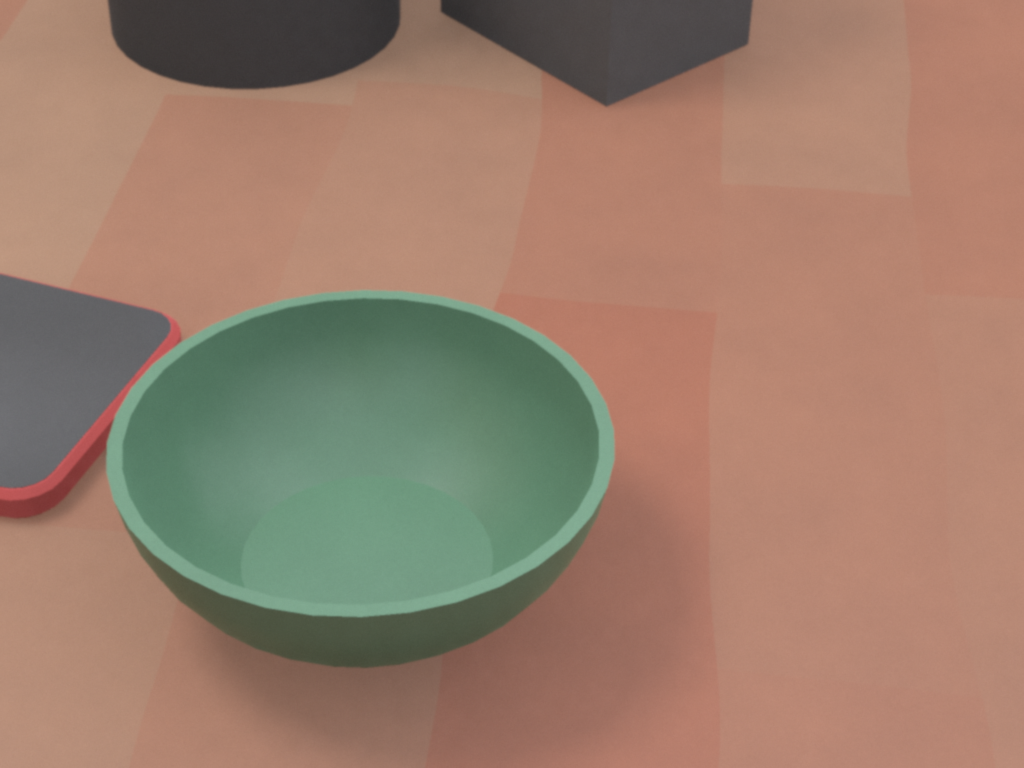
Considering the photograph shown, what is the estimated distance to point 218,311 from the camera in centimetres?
46.9

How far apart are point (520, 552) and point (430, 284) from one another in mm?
108

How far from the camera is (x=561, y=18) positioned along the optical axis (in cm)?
54.8

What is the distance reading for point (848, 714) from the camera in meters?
0.37

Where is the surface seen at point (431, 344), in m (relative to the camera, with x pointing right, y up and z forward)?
(-0.017, 0.009, 0.415)

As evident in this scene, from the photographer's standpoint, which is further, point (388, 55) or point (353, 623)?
point (388, 55)

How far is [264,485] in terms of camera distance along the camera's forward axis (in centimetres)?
40.8

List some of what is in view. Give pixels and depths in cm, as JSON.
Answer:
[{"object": "bowl", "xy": [361, 473], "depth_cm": 41.6}]

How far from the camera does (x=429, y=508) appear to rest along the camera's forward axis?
40.8 centimetres

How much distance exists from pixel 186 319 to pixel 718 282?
13.2cm

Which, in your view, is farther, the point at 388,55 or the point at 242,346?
the point at 388,55

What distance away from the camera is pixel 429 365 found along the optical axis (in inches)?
16.37

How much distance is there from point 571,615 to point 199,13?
23.6cm

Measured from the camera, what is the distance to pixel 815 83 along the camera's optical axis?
1.845ft

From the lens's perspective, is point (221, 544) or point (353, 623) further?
point (221, 544)

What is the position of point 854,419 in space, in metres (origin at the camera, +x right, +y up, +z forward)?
(0.078, -0.008, 0.440)

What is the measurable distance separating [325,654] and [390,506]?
2.54 inches

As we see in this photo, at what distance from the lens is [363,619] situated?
337 mm
